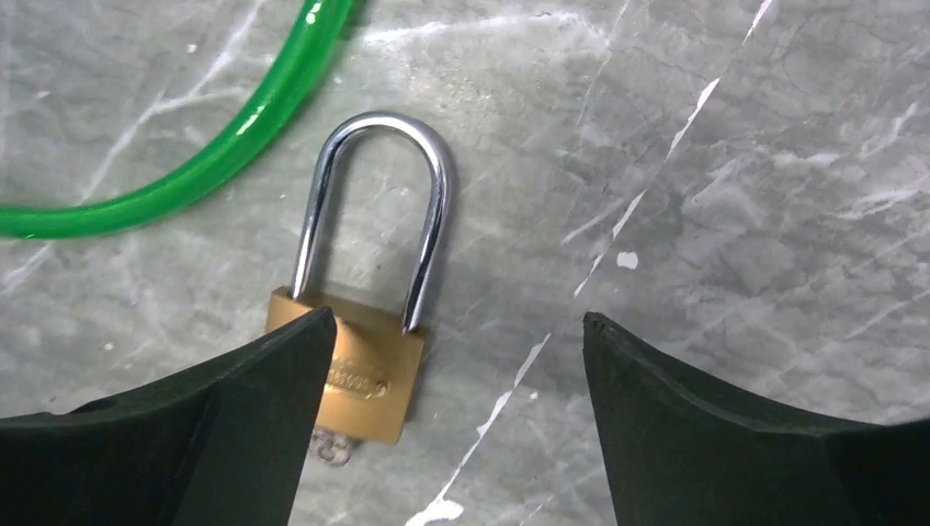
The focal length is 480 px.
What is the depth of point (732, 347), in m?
0.17
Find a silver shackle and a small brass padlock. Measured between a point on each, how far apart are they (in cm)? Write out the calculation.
Silver shackle: at (373, 121), depth ~ 15.7 cm
Small brass padlock: at (378, 336), depth ~ 16.5 cm
Offset in the image plane ~ 7.3 cm
Depth offset = 16.5 - 15.7 = 0.8 cm
Distance = sqrt(offset in the image plane**2 + depth offset**2) = sqrt(7.3**2 + 0.8**2) = 7.3 cm
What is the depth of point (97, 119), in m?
0.17
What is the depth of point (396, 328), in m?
0.17
